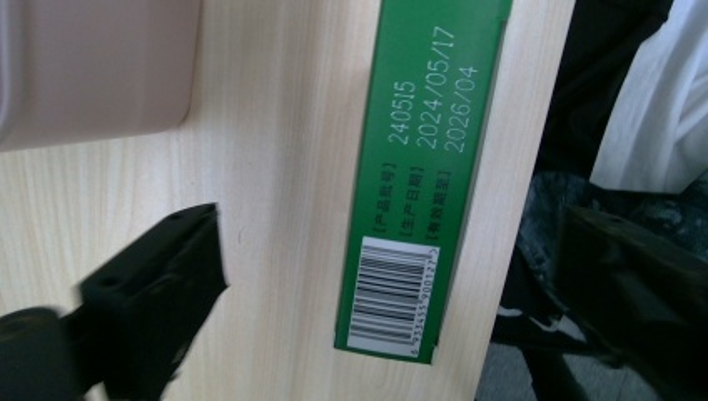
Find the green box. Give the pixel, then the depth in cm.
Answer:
(426, 167), 8.3 cm

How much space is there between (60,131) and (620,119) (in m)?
0.333

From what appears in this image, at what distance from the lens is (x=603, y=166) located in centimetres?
27.0

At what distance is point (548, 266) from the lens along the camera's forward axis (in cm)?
28.1

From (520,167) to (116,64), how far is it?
217mm

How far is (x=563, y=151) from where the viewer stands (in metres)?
0.283

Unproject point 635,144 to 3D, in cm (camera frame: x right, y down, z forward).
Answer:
(20.4, -4.1, 26.0)

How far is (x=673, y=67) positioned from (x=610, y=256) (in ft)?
0.856

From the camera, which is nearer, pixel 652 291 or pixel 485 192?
pixel 652 291

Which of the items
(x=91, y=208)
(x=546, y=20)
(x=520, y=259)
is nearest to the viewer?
(x=546, y=20)

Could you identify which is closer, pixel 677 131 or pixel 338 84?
pixel 338 84

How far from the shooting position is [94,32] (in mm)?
133

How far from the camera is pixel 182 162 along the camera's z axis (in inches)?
8.91

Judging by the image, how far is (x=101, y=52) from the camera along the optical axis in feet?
0.455

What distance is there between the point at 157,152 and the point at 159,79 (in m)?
0.059

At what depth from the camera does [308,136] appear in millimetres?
221

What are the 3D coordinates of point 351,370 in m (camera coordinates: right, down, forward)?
(-0.002, 0.121, 0.258)

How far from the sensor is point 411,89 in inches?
3.14
